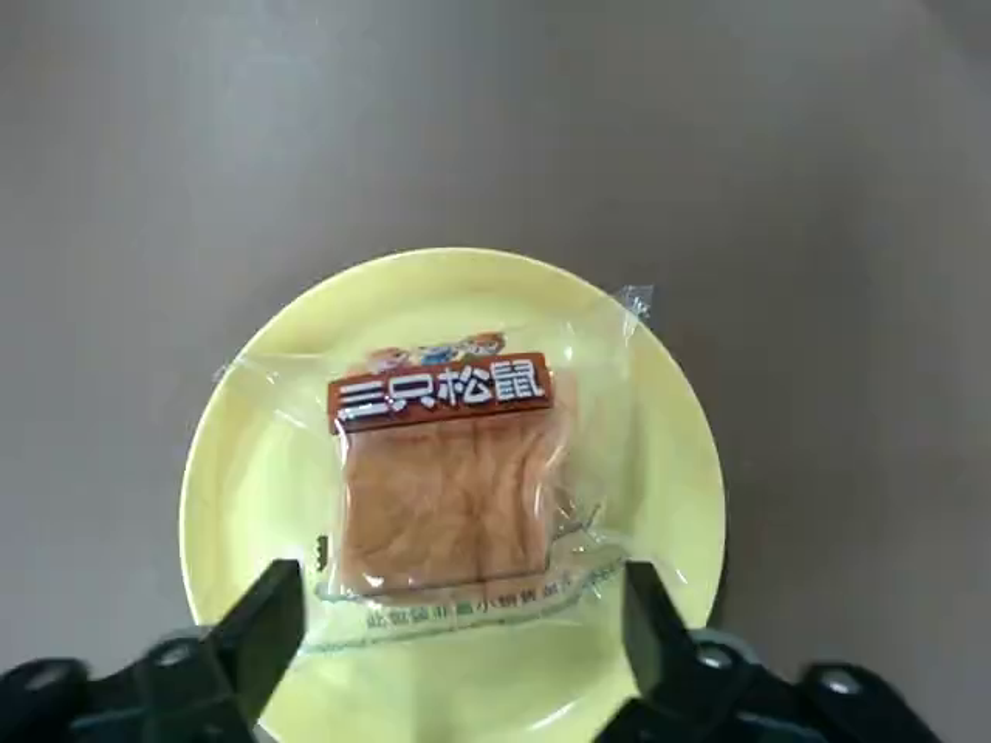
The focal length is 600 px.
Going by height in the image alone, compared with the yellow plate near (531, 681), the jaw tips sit higher.
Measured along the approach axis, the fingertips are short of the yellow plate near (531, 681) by 5.0 cm.
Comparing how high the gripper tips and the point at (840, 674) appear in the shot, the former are higher.
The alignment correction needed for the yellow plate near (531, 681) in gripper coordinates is 1.9 cm to the right and 6.4 cm down.
